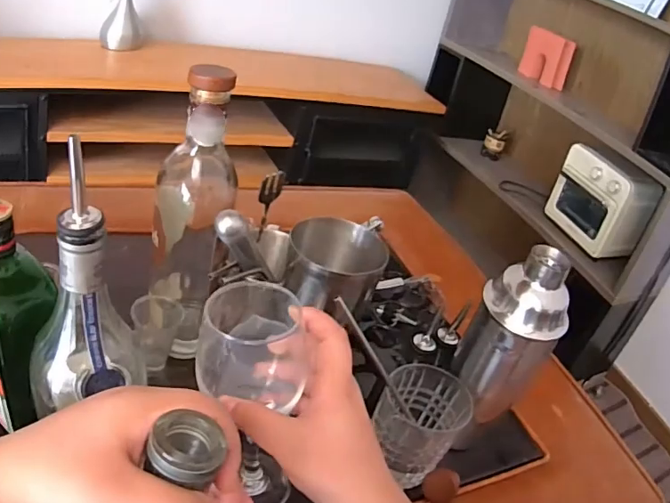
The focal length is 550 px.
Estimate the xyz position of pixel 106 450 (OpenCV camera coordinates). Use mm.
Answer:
(-93, 85, 203)

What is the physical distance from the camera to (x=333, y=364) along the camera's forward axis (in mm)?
353

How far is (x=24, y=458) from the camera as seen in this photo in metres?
0.202

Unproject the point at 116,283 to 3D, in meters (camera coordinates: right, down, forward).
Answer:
(-0.280, 0.044, 0.664)

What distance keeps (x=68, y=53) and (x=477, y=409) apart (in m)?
1.553

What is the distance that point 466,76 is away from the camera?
6.872 ft

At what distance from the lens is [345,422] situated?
33.2 cm

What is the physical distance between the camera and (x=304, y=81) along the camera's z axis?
169.6cm

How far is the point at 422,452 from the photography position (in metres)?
0.464

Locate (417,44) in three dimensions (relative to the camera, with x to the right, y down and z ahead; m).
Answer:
(0.331, -0.793, 2.001)

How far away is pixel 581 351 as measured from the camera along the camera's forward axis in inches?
67.49

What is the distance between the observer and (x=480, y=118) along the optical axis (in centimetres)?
217.4

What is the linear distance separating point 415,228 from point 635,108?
1408mm

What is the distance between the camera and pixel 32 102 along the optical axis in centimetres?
126.4

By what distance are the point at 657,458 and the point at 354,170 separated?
1532 mm

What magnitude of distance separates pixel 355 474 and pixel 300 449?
3.8 cm
